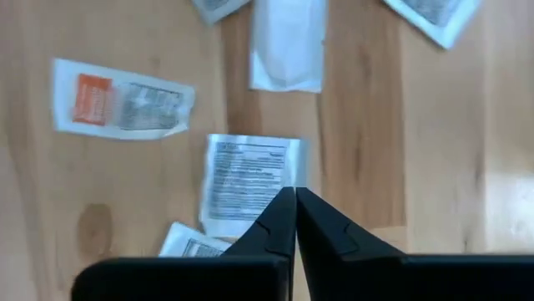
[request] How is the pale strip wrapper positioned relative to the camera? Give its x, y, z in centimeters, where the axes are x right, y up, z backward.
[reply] 0.7, 5.1, -12.8
